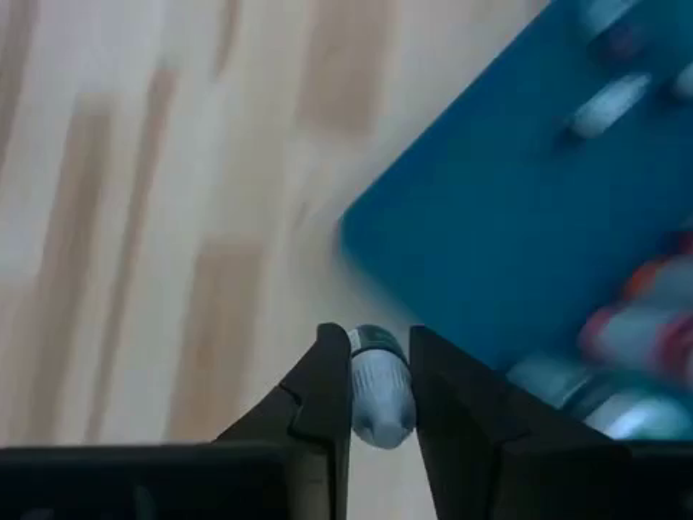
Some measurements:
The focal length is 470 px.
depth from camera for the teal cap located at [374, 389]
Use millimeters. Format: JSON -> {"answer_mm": 97}
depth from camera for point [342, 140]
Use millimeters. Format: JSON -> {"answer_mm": 278}
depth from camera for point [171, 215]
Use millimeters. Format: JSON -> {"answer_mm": 270}
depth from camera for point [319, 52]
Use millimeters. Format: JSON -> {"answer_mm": 280}
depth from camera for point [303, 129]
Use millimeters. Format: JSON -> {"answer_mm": 277}
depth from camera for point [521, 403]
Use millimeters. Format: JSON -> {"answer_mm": 68}
